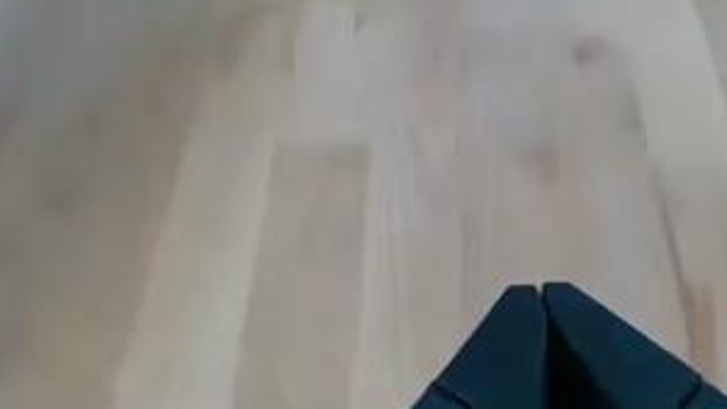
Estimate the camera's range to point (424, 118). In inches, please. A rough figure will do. 16 in.
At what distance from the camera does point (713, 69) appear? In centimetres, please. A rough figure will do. 41 cm.
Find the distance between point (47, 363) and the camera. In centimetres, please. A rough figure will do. 34 cm.
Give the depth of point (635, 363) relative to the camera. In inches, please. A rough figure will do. 3 in.
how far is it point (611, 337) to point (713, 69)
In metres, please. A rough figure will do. 0.38 m.
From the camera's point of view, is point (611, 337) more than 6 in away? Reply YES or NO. NO.
